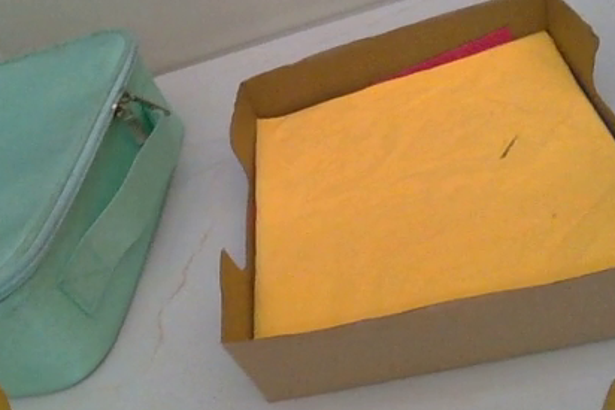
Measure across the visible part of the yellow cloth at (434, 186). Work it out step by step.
True size ~ 20.0 cm
Opposite edges: (257, 232), (614, 140)
Size in pixels = sqrt((614 - 257)**2 + (232 - 140)**2) = 369 px
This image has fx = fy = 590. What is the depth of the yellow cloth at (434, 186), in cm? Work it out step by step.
Distance from the camera = focal length * true size / size in pixels = 590 * 20.0 / 369 = 32.0 cm
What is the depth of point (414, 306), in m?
0.279
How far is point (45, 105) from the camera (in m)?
0.411
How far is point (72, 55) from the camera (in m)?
0.439
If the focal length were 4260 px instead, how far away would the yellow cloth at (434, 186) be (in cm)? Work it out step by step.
Distance from the camera = focal length * true size / size in pixels = 4260 * 20.0 / 369 = 230.9 cm
